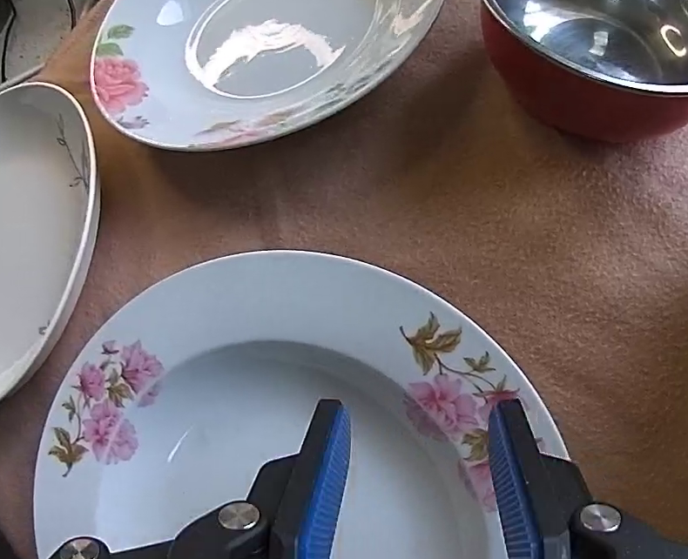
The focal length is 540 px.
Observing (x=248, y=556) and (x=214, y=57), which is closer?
(x=248, y=556)

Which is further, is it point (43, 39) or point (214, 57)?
point (43, 39)

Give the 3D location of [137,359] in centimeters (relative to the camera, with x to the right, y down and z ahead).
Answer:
(-7.8, 2.9, 18.9)

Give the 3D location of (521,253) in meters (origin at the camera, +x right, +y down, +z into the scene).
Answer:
(0.065, -0.010, 0.191)

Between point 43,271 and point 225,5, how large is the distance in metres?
0.17

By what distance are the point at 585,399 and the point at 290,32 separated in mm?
214

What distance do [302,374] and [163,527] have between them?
8.2cm

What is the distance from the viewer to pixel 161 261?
228 millimetres

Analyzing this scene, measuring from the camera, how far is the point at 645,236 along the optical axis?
18.1 centimetres

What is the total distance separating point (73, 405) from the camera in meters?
0.19

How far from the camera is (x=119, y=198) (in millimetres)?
244

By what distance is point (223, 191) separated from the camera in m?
0.23

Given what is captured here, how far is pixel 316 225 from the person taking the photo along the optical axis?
21.4cm

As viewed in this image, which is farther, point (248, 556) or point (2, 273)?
point (2, 273)

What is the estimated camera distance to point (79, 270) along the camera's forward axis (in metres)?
0.20

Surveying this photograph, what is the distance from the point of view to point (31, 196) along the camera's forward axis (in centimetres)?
25.9

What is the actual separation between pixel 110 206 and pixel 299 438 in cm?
14.6
